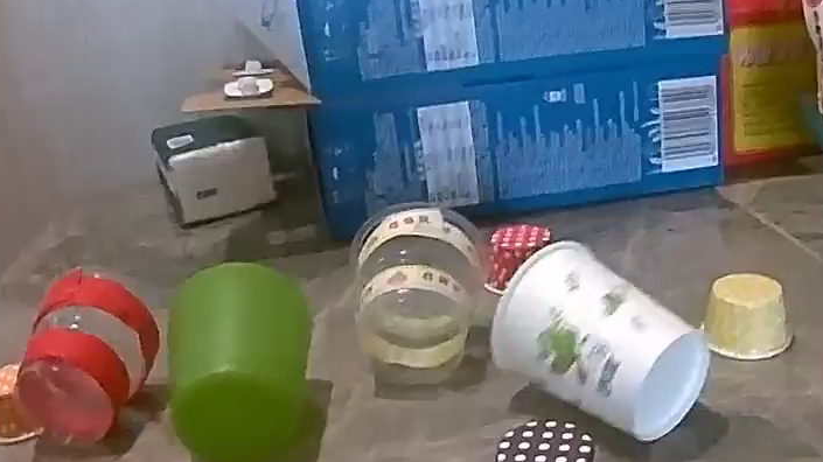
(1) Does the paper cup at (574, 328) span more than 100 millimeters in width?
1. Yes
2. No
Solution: 2. No
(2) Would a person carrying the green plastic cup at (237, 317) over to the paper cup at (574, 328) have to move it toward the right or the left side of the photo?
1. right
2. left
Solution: 1. right
